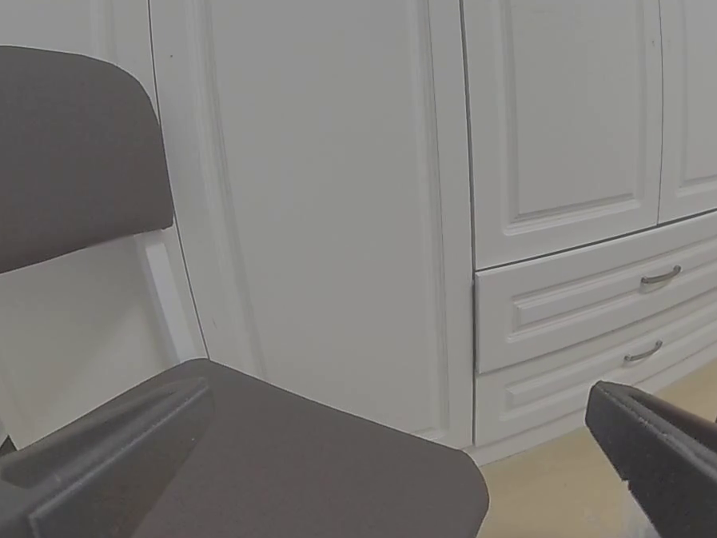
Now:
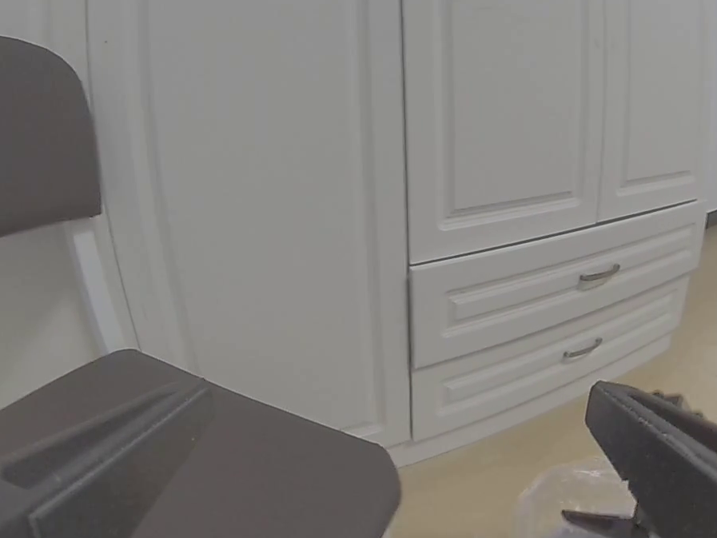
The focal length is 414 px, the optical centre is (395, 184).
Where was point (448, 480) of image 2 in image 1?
[508, 485]
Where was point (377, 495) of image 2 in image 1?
[466, 501]
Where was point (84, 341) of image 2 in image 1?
[155, 353]
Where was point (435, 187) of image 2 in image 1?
[499, 192]
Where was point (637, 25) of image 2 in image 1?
[691, 22]
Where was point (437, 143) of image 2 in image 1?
[501, 148]
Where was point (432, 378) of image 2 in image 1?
[496, 383]
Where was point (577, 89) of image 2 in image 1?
[635, 90]
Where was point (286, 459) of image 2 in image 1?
[372, 467]
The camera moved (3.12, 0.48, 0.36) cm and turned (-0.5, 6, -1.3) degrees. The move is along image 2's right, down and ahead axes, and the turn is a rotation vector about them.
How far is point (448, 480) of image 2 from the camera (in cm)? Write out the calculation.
In image 1: (508, 485)
Lens distortion: too large to triangulate
Estimated depth ≈ 68.5 cm
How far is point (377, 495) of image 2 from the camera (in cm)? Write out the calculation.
In image 1: (466, 501)
Lens distortion: too large to triangulate
Estimated depth ≈ 24.6 cm
